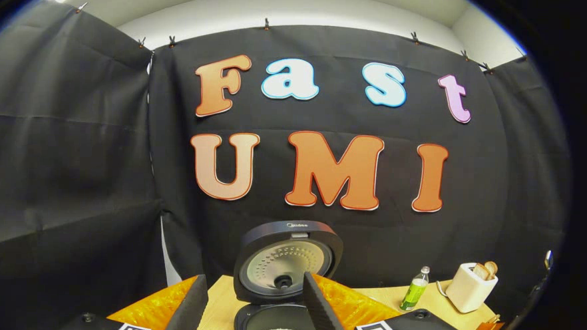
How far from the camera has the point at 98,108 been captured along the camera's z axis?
0.56 metres

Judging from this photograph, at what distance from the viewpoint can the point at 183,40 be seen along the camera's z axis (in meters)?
0.91

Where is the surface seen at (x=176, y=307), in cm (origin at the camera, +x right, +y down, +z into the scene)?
(-5.9, 8.7, 7.7)

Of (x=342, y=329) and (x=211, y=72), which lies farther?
(x=211, y=72)

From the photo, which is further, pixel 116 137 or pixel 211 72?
pixel 211 72

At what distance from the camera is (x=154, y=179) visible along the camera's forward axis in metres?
0.91

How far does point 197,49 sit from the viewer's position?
2.927ft

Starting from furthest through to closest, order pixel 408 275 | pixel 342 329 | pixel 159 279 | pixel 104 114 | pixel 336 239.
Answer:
1. pixel 159 279
2. pixel 408 275
3. pixel 104 114
4. pixel 336 239
5. pixel 342 329

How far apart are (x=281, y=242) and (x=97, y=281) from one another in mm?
766

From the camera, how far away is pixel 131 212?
701 millimetres

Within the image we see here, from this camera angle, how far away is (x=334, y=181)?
77.9 centimetres

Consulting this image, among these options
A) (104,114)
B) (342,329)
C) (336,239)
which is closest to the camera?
(342,329)

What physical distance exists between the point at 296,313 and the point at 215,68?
1.10m

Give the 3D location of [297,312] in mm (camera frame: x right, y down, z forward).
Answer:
(29, 378, 381)

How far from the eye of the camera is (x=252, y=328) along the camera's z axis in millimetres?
329

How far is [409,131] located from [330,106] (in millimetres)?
332

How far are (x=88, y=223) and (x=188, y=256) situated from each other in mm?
612

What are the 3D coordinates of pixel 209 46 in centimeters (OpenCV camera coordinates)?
(-38.1, -71.3, 87.9)

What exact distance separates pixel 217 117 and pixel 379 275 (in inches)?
41.22

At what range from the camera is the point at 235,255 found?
2.901 feet

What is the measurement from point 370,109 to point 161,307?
83.9 centimetres

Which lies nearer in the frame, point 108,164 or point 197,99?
point 108,164

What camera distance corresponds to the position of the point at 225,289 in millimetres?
686
